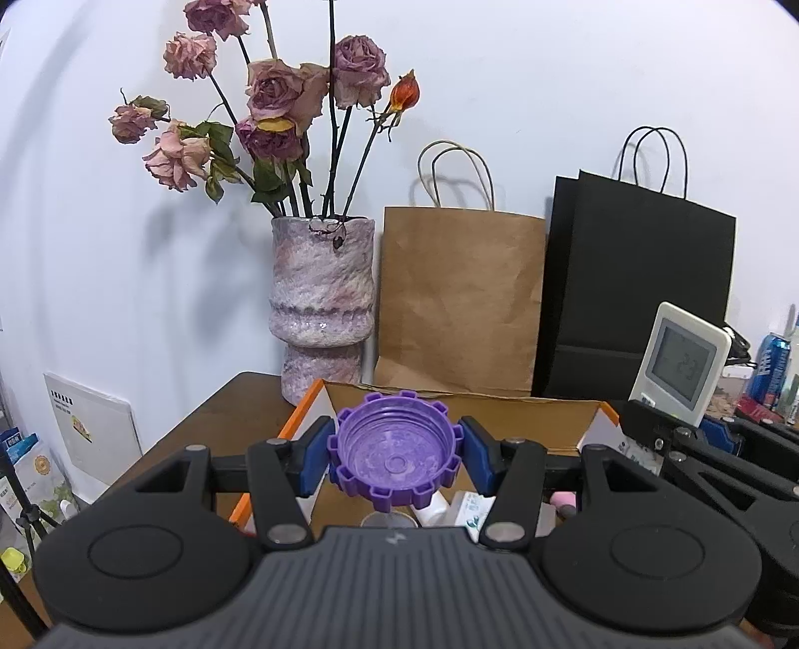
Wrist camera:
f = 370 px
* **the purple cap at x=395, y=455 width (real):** 0.048 m
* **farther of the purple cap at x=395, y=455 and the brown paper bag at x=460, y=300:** The brown paper bag
